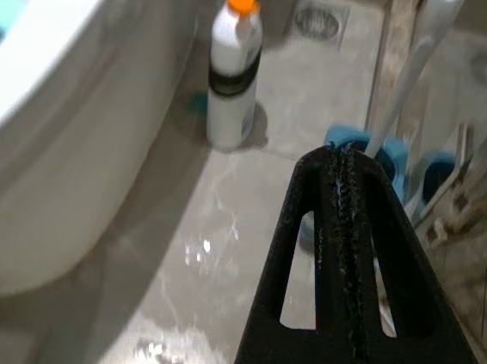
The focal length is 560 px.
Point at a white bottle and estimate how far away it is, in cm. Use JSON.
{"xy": [237, 26], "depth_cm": 62.8}
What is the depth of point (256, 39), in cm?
66.5
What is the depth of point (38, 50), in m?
0.38
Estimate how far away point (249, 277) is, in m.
0.74
